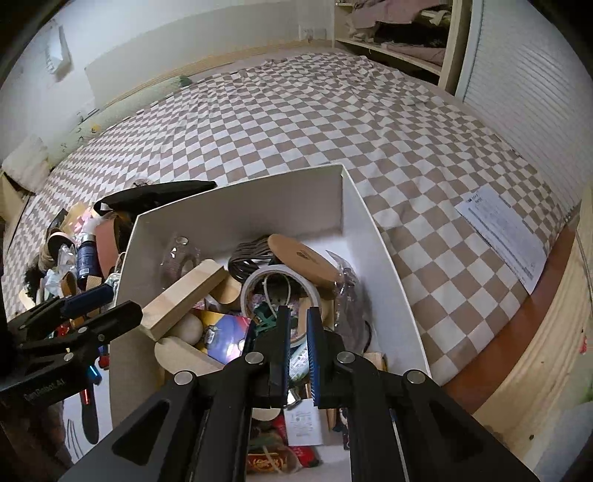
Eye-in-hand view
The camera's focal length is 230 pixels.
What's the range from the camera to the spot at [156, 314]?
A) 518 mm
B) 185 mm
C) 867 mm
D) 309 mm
B) 185 mm
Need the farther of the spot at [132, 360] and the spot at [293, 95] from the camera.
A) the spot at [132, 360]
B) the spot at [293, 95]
B) the spot at [293, 95]
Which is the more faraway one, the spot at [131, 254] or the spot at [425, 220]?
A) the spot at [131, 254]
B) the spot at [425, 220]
B) the spot at [425, 220]
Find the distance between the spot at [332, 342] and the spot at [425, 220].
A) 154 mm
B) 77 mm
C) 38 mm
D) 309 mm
D) 309 mm
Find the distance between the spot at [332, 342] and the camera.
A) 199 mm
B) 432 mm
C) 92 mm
C) 92 mm
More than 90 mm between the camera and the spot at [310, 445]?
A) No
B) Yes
B) Yes
